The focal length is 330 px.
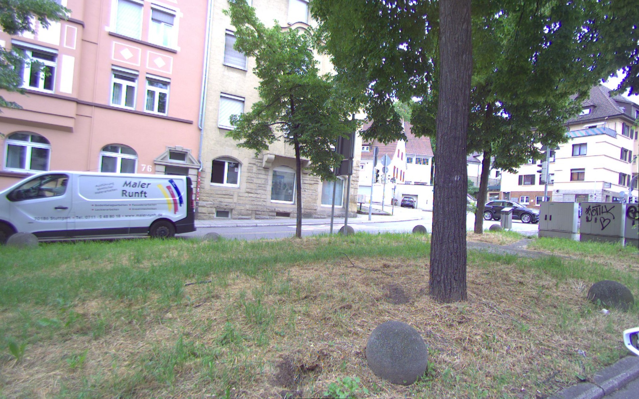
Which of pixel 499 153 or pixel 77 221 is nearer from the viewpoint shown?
pixel 77 221

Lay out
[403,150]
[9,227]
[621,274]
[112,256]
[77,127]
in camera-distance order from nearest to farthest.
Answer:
[112,256] < [621,274] < [9,227] < [77,127] < [403,150]

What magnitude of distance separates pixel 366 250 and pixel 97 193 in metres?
7.19

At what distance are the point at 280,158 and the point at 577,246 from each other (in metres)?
14.2

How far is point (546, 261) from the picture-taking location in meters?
6.27

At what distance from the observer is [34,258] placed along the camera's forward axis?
491cm

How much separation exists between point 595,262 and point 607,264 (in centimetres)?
30

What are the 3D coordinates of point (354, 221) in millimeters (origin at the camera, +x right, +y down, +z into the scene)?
(1749, 1014, 17761)

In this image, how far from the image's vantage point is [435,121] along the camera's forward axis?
13.4 feet

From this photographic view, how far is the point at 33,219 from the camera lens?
807 cm

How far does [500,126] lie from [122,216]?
1136 centimetres

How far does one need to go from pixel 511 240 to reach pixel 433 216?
336 inches

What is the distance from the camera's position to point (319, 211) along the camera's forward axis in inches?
799

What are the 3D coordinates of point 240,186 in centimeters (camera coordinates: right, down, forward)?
(-445, -84, 1789)

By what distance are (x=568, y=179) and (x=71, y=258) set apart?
167 ft

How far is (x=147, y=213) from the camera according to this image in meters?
9.03

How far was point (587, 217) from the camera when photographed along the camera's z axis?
11.4 m

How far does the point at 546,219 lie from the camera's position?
12.5 m

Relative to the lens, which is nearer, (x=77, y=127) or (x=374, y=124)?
(x=374, y=124)

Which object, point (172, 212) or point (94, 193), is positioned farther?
point (172, 212)

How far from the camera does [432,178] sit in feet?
13.4

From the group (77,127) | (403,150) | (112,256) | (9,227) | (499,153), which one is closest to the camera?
(112,256)

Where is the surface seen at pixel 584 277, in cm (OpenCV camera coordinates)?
(445, 123, 556)
